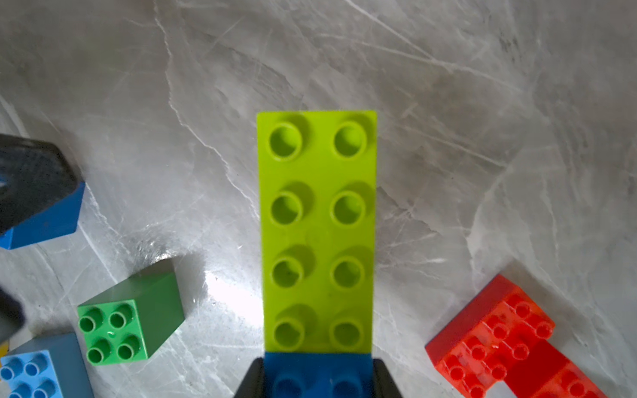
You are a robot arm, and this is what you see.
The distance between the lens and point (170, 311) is 6.8 in.
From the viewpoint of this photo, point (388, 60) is 6.5 in away.
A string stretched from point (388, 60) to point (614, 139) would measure 5.3 in.
